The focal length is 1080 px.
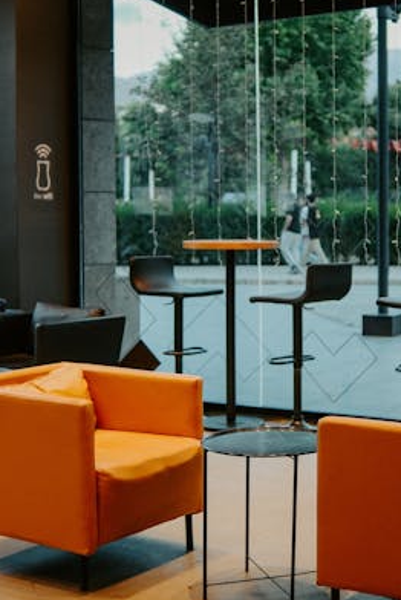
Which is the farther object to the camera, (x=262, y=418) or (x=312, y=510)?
(x=262, y=418)

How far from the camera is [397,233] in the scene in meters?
7.15

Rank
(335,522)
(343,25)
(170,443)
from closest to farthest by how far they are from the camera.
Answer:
1. (335,522)
2. (170,443)
3. (343,25)

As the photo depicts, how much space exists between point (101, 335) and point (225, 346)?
3.36ft

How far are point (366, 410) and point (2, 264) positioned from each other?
2.97 metres

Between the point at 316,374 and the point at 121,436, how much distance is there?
287 centimetres

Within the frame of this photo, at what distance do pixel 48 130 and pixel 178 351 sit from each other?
2194mm

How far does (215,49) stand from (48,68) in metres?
1.41

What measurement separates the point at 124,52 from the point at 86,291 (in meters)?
1.90

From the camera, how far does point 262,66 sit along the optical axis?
751 cm

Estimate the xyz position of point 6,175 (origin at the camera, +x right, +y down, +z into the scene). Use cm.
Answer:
(-145, -94, 813)

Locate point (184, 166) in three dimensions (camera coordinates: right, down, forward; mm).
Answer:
(-121, -993, 7956)

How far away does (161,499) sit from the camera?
4.64m

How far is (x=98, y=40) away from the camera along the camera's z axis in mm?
8478

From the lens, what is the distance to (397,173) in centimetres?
707

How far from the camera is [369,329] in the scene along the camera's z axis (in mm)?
7383

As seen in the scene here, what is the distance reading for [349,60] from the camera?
7.15 metres

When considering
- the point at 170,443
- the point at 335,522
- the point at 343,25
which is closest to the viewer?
the point at 335,522

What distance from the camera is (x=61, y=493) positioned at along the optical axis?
14.4 ft

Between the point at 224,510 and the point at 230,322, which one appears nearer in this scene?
the point at 224,510

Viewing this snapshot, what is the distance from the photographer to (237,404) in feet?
25.6

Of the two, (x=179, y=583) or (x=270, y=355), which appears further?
(x=270, y=355)

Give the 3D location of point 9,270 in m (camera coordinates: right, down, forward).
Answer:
(-1.42, -0.23, 8.19)
